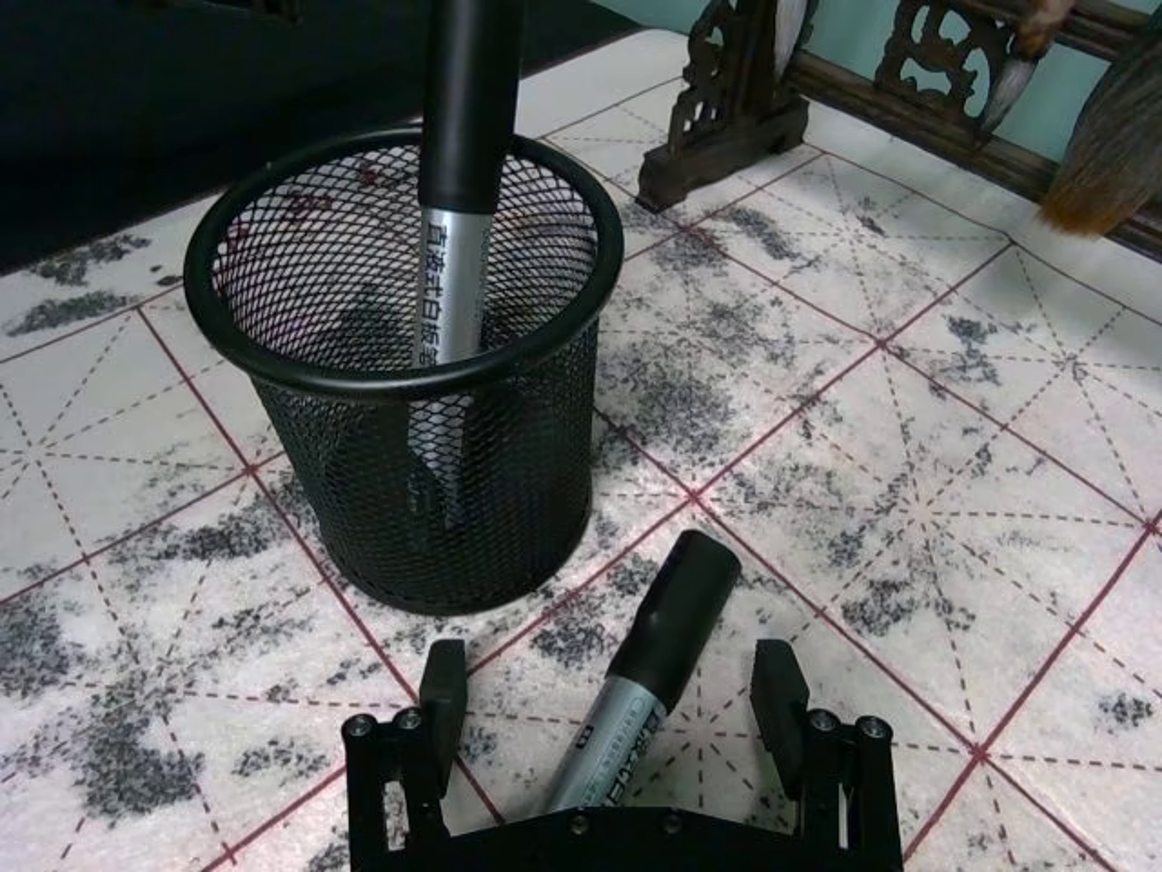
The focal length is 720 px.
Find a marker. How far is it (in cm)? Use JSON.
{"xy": [676, 618], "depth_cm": 17.8}
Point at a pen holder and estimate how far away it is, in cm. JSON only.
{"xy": [300, 262], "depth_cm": 18.4}
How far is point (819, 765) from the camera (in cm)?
12.8
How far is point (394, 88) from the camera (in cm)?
37.9
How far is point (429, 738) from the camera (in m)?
0.134
